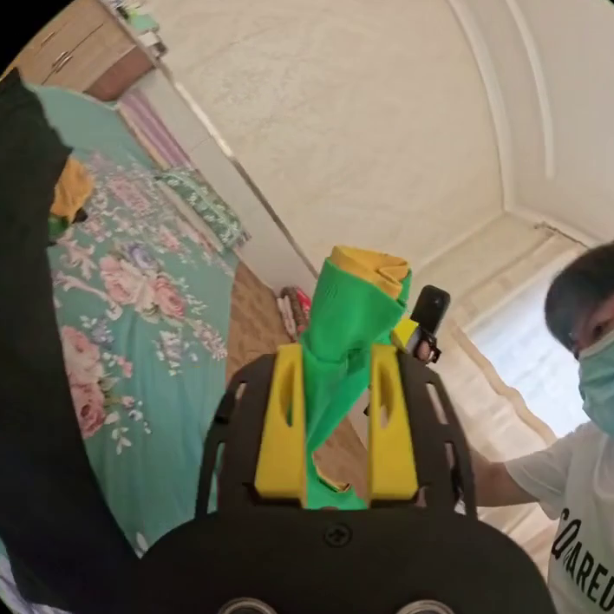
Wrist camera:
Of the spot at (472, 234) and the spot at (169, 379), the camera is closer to the spot at (169, 379).
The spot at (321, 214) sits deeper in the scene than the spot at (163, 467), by 136.6 cm.
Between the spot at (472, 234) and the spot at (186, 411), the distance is 259.3 cm.
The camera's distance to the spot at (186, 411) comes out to 42.0 cm.
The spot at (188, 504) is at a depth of 27.0 cm.
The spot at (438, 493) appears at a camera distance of 4.7 cm.
